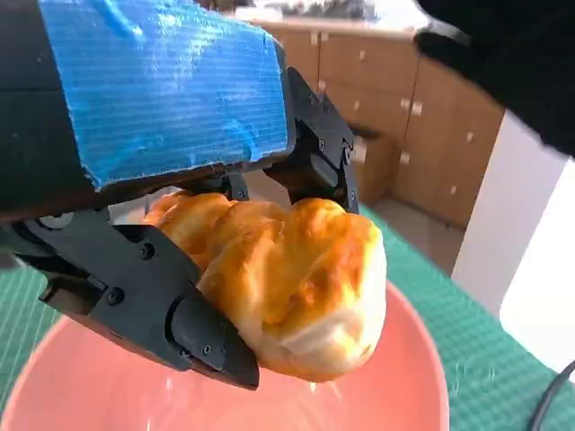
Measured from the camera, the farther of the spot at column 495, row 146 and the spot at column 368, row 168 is the spot at column 368, row 168.
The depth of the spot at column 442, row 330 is 308 mm.
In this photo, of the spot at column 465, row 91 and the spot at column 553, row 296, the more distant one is the spot at column 465, row 91.
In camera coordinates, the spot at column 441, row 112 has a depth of 1600 mm.
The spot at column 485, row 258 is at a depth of 927 mm.
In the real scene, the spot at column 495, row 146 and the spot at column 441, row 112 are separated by 866 mm, point to point.
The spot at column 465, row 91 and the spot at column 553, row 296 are 990 mm apart.
